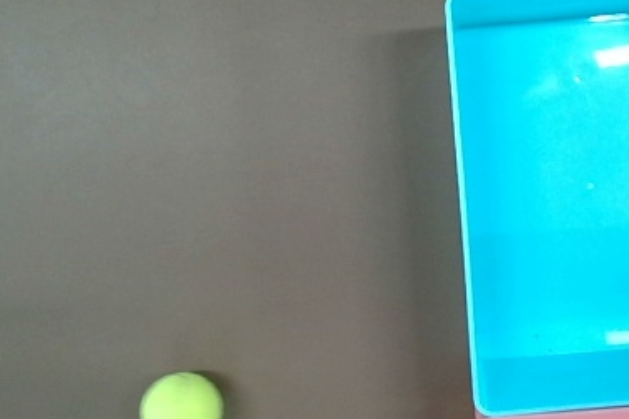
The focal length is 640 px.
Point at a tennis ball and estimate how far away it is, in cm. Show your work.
Location: (181, 409)
Edges: (140, 411), (224, 411)
Size in pixels = 224 - 140 = 84 px
Real size ≈ 7.3 cm
Distance from the camera = focal length × real size / size in pixels = 640 × 7.3 / 84 = 55.6 cm
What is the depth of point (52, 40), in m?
0.564
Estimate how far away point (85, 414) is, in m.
0.607
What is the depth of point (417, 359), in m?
0.592
